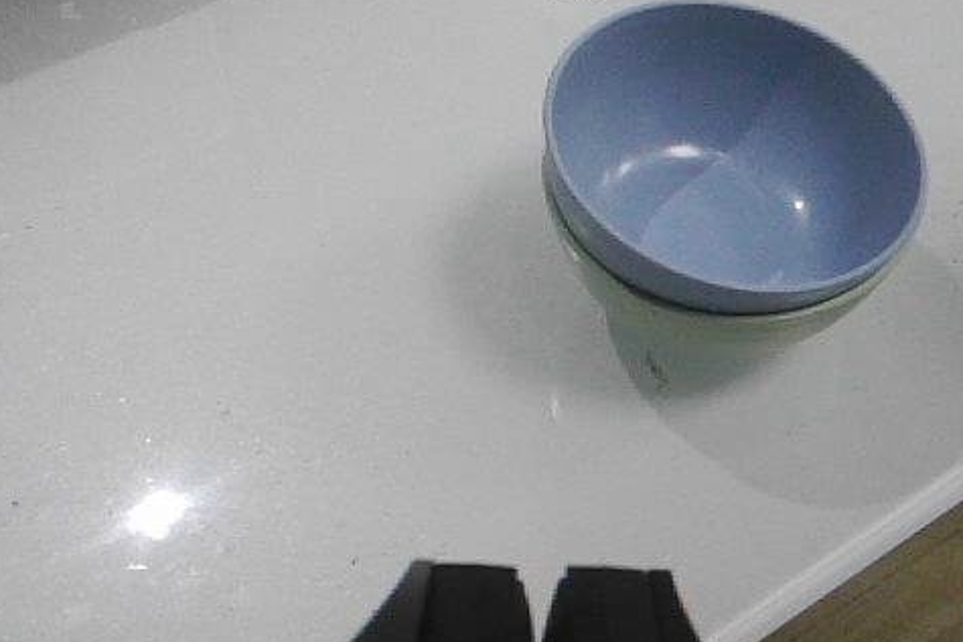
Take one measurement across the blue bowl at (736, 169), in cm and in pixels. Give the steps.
Physical size ≈ 13.1 cm
Opposite edges: (546, 157), (921, 157)
Size in the image = 921 - 546 = 375 px
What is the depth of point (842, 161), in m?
0.379
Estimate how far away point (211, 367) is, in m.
0.380
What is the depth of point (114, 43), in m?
0.472
